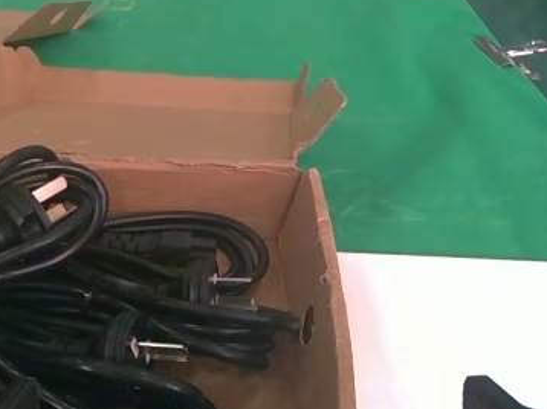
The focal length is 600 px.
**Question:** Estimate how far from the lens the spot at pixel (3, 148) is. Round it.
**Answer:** 37 centimeters

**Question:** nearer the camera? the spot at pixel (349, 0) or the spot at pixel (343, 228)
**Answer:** the spot at pixel (343, 228)

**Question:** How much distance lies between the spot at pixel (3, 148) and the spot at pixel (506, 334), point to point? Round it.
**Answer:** 31 centimeters

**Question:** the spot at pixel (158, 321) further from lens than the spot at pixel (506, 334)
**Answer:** no

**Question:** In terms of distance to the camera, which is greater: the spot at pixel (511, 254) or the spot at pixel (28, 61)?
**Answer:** the spot at pixel (28, 61)

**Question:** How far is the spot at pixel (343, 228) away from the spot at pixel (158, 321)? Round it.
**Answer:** 15 centimeters

